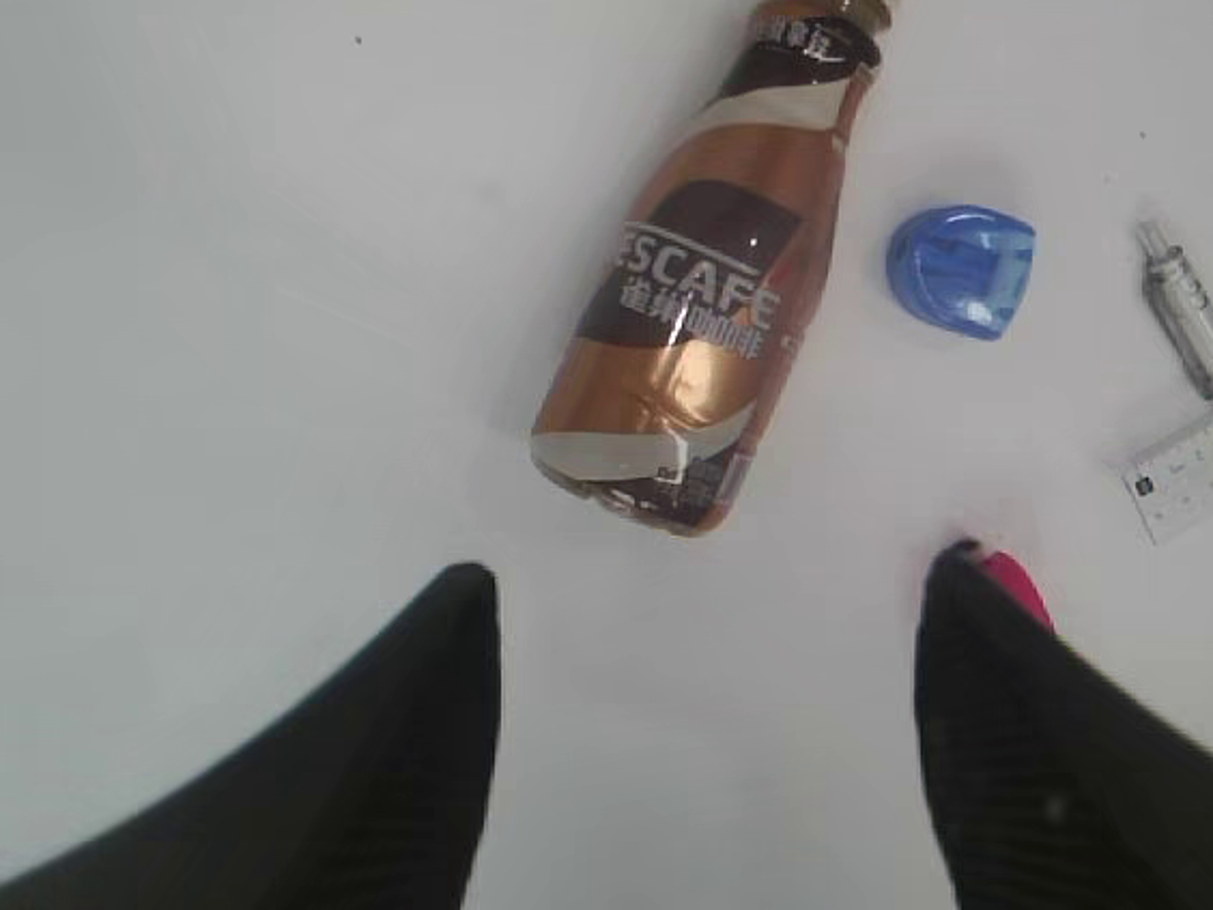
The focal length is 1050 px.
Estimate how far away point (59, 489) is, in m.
0.294
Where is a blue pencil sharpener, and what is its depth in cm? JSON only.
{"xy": [958, 263], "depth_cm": 30.7}
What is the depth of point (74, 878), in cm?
6.4
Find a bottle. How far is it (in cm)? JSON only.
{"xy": [676, 366], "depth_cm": 25.7}
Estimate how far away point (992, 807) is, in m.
0.095
